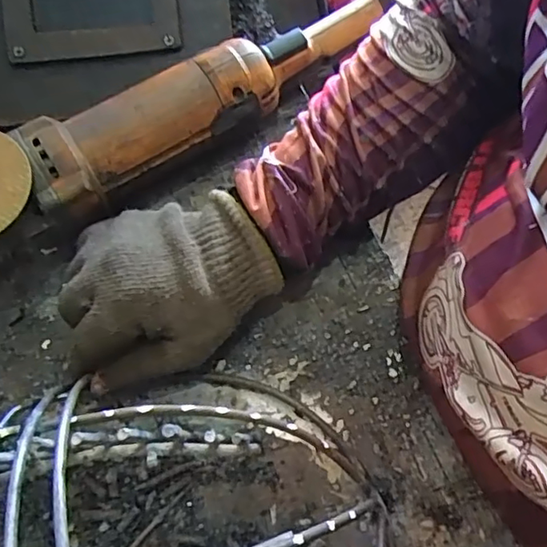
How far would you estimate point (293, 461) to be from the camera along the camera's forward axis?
0.353 meters

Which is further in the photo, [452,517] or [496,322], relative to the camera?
[452,517]

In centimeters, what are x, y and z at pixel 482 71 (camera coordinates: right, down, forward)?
(12.3, -11.9, 32.3)

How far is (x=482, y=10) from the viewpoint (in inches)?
11.16

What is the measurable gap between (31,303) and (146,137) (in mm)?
144

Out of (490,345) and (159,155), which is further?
(159,155)

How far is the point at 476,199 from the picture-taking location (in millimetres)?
317

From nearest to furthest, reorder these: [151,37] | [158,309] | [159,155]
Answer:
[158,309] < [159,155] < [151,37]

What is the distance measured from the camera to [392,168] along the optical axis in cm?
34.8

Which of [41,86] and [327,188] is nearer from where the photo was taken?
[327,188]

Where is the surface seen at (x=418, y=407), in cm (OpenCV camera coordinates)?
(9.0, 8.2, 35.4)

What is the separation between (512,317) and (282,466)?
0.172 m

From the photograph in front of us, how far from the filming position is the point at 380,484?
1.120ft

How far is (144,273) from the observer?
12.69 inches

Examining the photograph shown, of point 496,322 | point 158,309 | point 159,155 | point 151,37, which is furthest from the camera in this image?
point 151,37

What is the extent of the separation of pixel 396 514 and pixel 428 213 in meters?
0.183

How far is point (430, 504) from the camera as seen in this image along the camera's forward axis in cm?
33.4

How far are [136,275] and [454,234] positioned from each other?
0.180 m

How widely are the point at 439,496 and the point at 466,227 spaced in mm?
156

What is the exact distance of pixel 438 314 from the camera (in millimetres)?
307

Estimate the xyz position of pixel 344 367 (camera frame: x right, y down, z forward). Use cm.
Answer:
(4.6, 6.0, 36.9)

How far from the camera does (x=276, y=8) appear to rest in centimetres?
141.9

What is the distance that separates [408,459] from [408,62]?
23.6 cm
